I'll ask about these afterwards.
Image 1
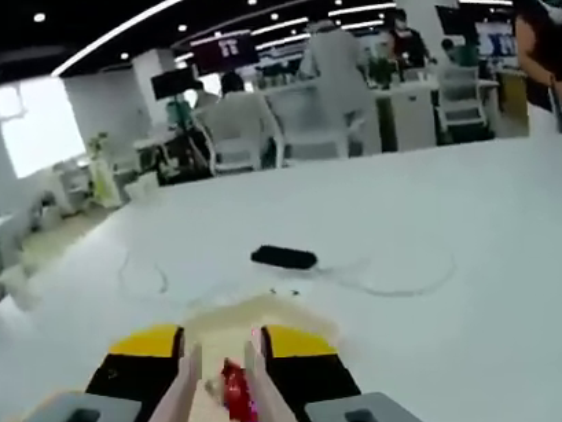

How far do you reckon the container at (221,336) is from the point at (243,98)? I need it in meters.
1.78 meters.
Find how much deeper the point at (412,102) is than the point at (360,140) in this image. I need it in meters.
0.49 meters.
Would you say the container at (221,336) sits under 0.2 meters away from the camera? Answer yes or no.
No.
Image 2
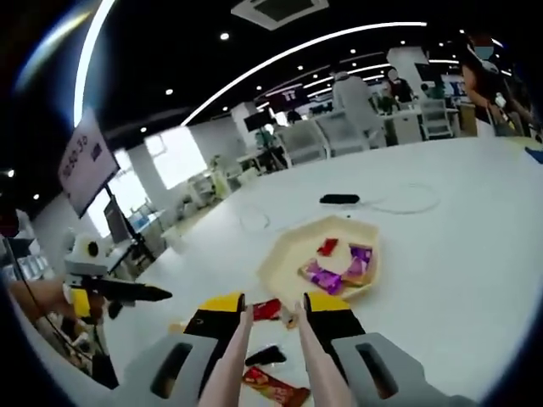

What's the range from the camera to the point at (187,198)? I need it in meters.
4.61 meters.
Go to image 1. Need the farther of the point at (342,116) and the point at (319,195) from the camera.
The point at (342,116).
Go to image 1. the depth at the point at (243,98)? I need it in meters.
1.85 meters.
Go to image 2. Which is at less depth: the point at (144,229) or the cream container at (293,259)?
The cream container at (293,259).
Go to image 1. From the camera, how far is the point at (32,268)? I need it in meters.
2.18 meters.
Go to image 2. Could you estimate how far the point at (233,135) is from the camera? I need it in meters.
5.73 meters.
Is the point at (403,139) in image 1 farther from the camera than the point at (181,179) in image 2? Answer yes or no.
No.
